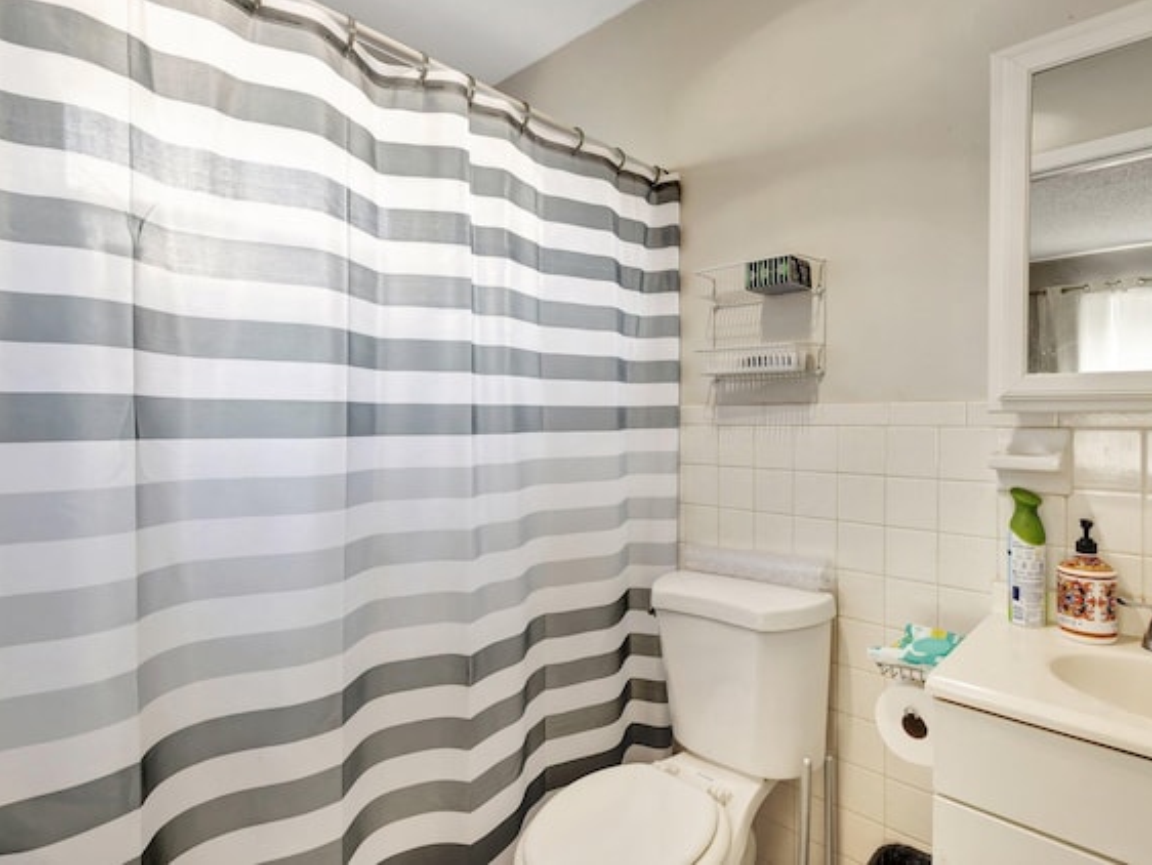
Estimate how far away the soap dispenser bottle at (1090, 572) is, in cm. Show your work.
Endpoints: (1087, 518), (1087, 639)
Real span ~ 21.4 cm
Span in pixels = 639 - 518 = 121 px
Focal length ~ 610 px
Depth = focal length * real span / span in pixels = 610 * 21.4 / 121 = 107.9 cm
